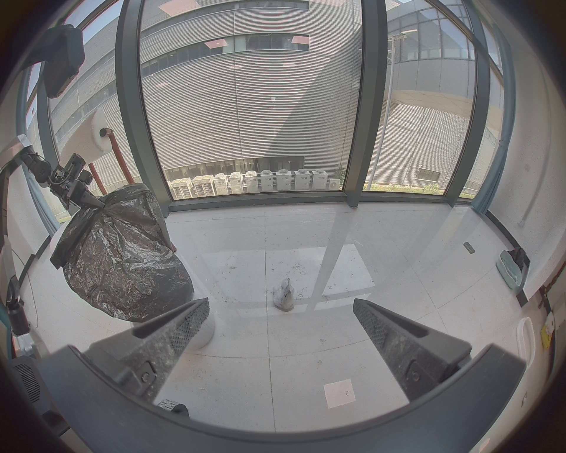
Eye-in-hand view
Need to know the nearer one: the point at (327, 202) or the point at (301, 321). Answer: point at (301, 321)
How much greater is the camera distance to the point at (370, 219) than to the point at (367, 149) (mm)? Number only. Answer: 162
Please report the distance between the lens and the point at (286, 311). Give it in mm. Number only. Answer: 566
